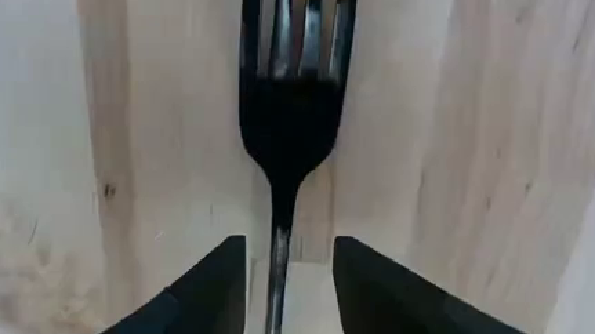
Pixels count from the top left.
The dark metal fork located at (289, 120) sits 3.3 cm from the gripper's fingertips.
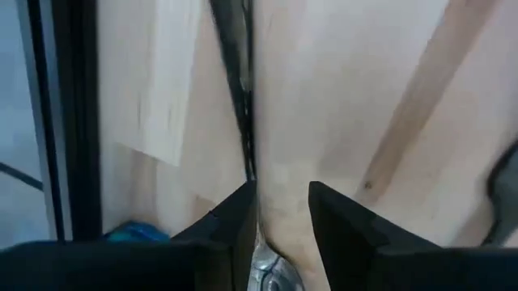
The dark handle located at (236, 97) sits 4.7 cm from the gripper's fingertips.
